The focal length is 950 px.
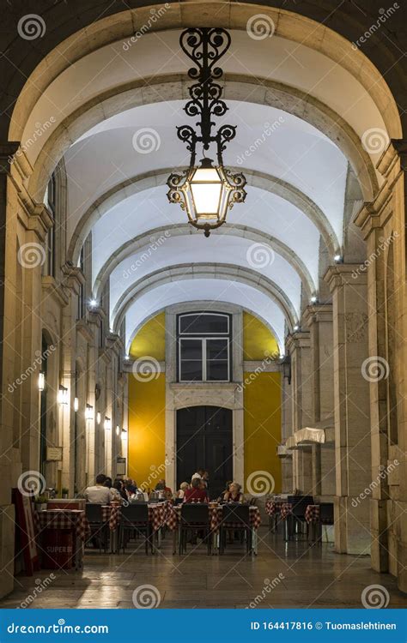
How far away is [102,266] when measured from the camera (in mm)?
22000

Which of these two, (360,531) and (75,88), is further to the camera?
(360,531)

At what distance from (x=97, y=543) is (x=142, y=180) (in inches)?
265

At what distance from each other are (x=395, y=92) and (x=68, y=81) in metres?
4.04

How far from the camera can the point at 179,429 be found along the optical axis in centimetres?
3234

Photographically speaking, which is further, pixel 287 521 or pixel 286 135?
pixel 287 521

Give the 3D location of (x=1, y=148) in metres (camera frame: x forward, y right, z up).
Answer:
(9.63, -2.06, 1.76)

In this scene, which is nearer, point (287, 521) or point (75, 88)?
point (75, 88)

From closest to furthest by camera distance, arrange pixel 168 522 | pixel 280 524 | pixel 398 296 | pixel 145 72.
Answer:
pixel 398 296 → pixel 145 72 → pixel 168 522 → pixel 280 524

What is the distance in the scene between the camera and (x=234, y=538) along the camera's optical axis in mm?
18375

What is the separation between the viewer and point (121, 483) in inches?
778

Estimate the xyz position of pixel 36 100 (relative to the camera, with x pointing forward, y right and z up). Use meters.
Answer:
(10.69, -1.88, 2.49)

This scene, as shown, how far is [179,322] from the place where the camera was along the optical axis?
3291cm

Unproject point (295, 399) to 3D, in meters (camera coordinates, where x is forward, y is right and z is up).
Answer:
(24.02, 2.34, -1.97)

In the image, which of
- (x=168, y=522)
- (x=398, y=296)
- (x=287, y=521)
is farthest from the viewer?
(x=287, y=521)

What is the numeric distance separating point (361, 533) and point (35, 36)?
8.83 meters

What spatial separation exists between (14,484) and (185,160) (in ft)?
29.1

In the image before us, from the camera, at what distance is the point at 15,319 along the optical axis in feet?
36.1

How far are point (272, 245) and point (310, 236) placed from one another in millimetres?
1499

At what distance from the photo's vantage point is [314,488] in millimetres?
18688

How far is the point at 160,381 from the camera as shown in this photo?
32531 millimetres

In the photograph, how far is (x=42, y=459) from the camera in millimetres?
15625

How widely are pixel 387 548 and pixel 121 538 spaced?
5443mm
